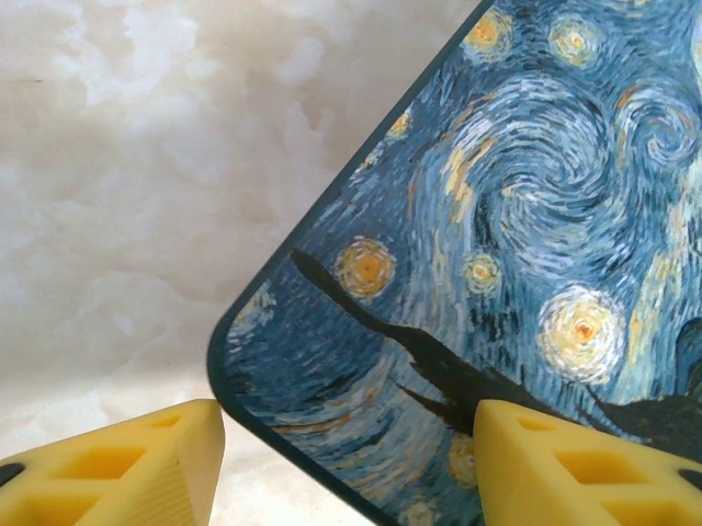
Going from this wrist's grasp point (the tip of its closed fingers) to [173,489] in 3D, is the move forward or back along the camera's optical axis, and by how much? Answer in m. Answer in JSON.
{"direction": "back", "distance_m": 0.023}

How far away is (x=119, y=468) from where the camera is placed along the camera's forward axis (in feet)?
0.240

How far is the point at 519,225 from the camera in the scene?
0.103 m

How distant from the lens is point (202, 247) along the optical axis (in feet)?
0.527

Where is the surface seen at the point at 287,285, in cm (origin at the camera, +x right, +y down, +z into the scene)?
(-1.2, 0.4, 9.1)

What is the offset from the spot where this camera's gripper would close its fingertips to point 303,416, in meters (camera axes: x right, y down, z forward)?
(-0.009, -0.003, -0.005)

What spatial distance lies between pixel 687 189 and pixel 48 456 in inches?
6.07

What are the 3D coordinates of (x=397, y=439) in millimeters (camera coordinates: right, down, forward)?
(11, 37, 91)

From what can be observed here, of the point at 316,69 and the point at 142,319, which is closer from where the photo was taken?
the point at 142,319

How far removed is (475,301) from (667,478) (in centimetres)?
4.6

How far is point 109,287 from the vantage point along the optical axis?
0.501ft

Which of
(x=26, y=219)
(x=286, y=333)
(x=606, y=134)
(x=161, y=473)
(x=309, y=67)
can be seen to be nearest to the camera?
(x=161, y=473)

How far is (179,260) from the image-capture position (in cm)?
15.8

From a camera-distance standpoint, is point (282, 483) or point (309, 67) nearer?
point (282, 483)

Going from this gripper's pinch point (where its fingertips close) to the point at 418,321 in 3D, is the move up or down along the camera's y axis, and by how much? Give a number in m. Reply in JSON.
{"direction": "up", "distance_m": 0.022}

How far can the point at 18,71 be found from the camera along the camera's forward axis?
0.158 metres

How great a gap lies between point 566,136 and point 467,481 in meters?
0.086

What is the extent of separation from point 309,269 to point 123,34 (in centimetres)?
14.2

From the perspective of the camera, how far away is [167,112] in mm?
166

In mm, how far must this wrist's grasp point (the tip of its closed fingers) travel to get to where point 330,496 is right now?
79

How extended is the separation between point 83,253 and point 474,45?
0.143m

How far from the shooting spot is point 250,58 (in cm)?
17.5

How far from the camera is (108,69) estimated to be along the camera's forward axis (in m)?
0.164

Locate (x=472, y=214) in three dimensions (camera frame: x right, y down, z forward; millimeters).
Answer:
(30, -12, 101)

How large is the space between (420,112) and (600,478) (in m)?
0.082

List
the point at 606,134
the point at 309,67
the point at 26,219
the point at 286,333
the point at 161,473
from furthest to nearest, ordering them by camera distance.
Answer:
the point at 309,67
the point at 26,219
the point at 606,134
the point at 286,333
the point at 161,473
